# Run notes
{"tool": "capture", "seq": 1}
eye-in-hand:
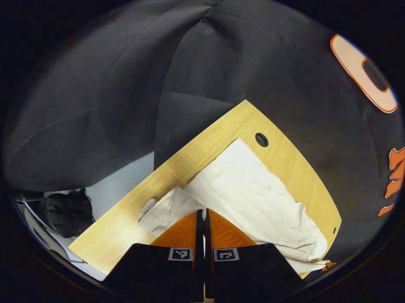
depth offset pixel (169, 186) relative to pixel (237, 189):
-5 cm
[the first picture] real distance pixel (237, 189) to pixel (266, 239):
18 cm
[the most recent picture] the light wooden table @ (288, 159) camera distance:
41 cm
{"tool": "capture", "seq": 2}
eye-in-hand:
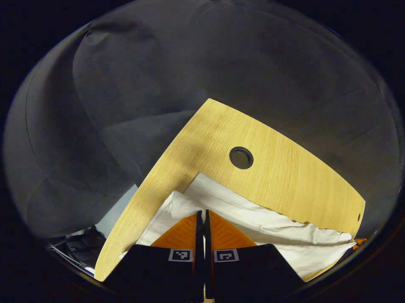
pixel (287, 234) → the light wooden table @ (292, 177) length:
16 cm
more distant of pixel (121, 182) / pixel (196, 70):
pixel (121, 182)
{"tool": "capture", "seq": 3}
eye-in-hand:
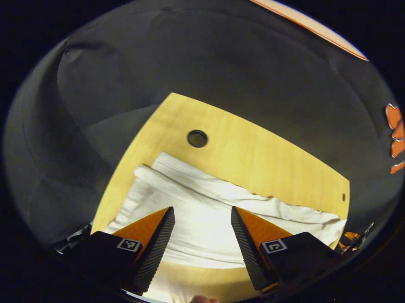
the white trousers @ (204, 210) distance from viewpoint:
26 cm
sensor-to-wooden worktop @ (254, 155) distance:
36 cm
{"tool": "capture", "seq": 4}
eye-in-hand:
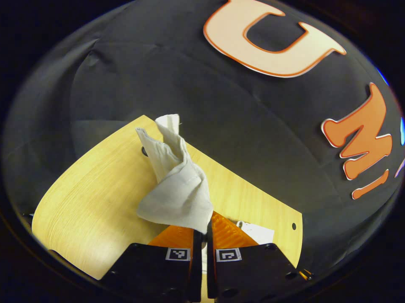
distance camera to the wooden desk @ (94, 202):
24 cm
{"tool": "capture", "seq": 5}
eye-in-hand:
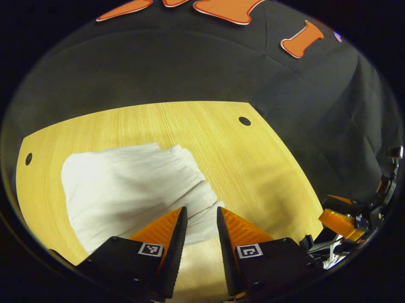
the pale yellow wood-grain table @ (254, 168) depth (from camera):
40 cm
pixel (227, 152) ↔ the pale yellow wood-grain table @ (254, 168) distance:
10 cm
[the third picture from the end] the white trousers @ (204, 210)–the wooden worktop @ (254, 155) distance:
22 cm
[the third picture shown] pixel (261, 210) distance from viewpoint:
29 cm
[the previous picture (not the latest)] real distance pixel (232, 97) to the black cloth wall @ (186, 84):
15 cm
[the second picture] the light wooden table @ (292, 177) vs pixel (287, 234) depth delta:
8 cm
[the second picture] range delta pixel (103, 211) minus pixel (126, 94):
34 cm
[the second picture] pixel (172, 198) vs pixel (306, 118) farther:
pixel (306, 118)
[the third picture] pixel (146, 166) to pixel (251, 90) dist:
33 cm
